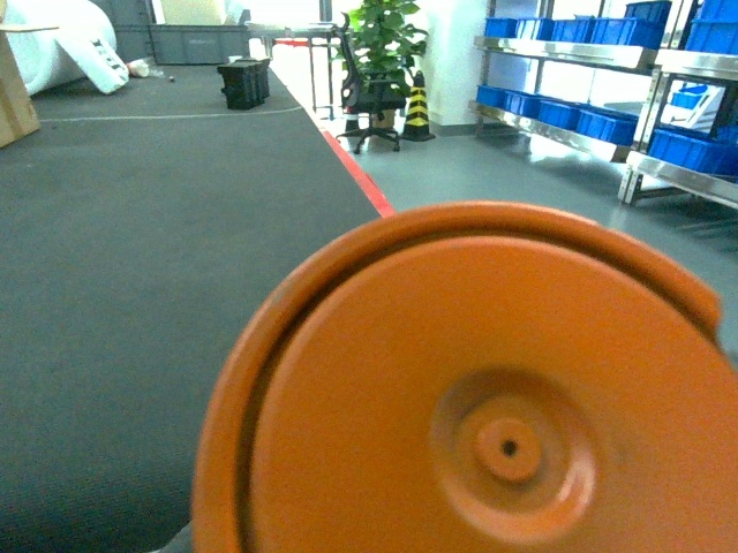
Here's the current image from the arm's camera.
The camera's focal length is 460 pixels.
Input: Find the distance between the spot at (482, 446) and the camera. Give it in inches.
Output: approximately 2.9 in
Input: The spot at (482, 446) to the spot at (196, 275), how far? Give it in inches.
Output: approximately 22.1 in
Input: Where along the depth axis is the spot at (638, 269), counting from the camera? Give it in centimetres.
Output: approximately 7.9 cm
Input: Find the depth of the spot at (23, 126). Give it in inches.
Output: approximately 45.7 in
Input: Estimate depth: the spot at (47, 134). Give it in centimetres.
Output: approximately 119.8 cm
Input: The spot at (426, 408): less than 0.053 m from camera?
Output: no
